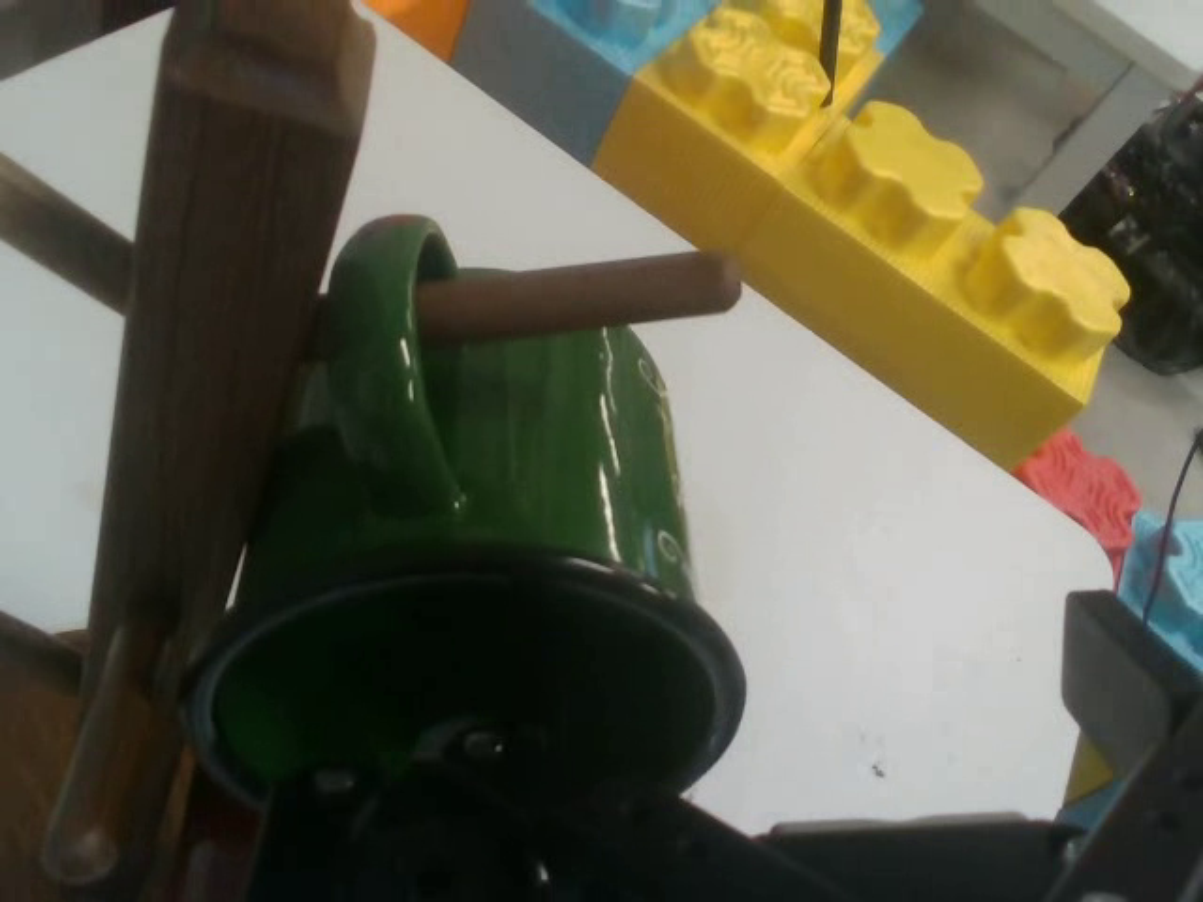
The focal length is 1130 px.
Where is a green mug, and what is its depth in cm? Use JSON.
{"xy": [470, 545], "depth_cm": 16.0}
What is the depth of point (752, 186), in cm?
90.7
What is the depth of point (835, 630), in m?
0.53
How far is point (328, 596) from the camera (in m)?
0.16
